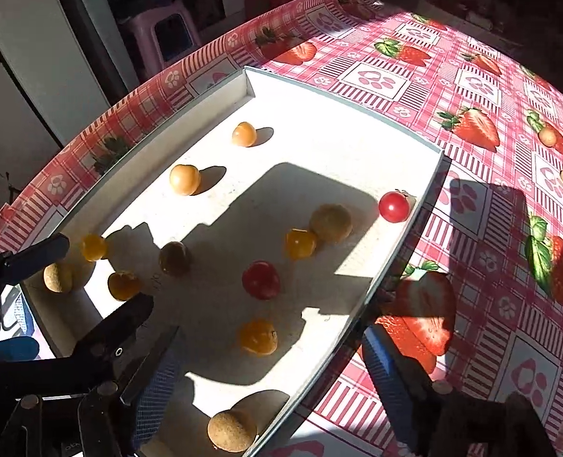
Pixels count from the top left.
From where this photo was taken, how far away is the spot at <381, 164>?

That's 24 cm.

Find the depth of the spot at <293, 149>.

Around 25 cm.

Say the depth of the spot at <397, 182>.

That's 23 cm.

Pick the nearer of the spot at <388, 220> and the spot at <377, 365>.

The spot at <377, 365>.

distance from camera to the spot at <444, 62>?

About 35 cm from the camera.

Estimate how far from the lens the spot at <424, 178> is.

Somewhere near 22 cm.

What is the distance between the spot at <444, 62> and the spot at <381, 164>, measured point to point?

I'd say 29 cm.

